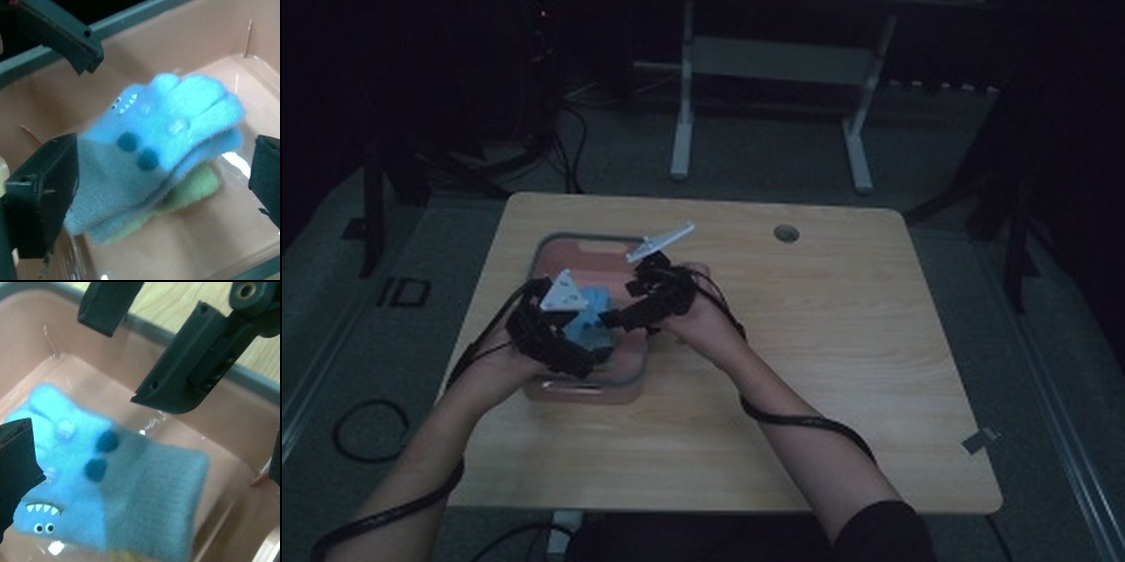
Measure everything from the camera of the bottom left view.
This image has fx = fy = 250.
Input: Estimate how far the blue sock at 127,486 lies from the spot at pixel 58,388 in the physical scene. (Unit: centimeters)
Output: 15.9
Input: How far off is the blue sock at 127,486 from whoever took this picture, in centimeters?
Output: 13.5
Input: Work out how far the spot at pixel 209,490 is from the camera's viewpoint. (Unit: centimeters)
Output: 19.7
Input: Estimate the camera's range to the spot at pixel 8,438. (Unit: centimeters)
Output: 6.7
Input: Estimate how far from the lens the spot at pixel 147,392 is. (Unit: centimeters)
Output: 8.7
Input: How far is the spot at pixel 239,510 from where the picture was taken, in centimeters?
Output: 18.7
